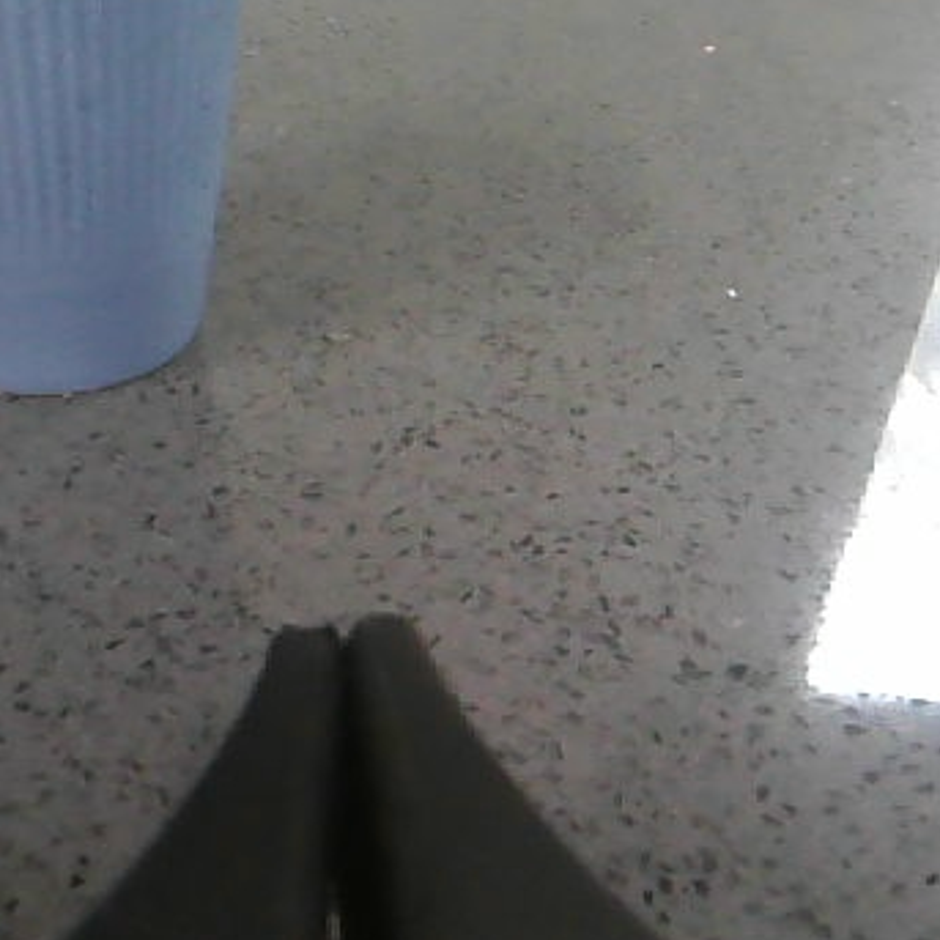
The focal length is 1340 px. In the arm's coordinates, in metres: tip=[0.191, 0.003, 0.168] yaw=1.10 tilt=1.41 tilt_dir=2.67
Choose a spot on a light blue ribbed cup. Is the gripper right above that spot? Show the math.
Light blue ribbed cup: at (20, 58)
Spot straight below the gripper: below the picture
Offset right in the picture: about -0.050 m
Offset up in the picture: about 0.113 m
Picture right, in the arm's axes = (cos(yaw), sin(yaw)) = (cos(1.10), sin(1.10)) = (0.454, 0.891)
Picture up, in the arm's axes = (-sin(yaw), cos(yaw)) = (-0.891, 0.454)
Move = offset right * picture right + offset up * picture up = -0.050 * (0.454, 0.891) + 0.113 * (-0.891, 0.454) = (-0.123, 0.007) m
Target = tip + move = (0.191, 0.003) + (-0.123, 0.007) = (0.068, 0.010) m
Length of the move = sqrt((-0.123)^2 + 0.007^2) = 0.123 m
Lined up (within 0.02 m)? 0.123 >= 0.02, so no
